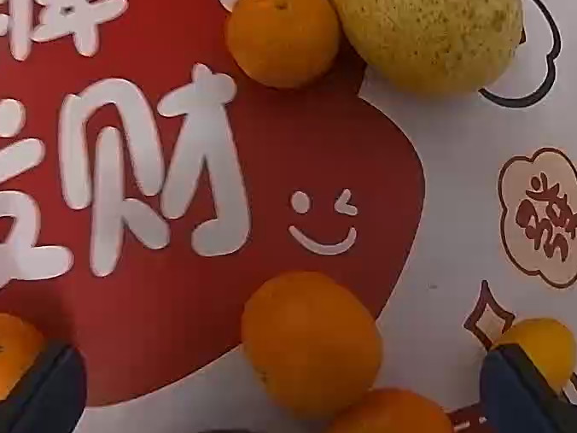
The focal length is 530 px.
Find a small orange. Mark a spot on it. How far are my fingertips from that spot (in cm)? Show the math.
Where the fingertips would meet: at (276, 344), depth ≈ 13.1 cm
Small orange: at (282, 34), depth ≈ 17.1 cm
Ahead = object depth − fingertip depth = 17.1 − 13.1 = 4.0 cm
Right of the fingertips ≈ 0.2 cm
Down from the fingertips ≈ -9.3 cm
Total distance = √(ahead² + right² + down²) = √(4.0² + 0.2² + (-9.3)²) = 10.1 cm
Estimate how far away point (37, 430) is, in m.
0.085
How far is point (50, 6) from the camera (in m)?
0.204
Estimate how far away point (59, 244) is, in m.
0.184
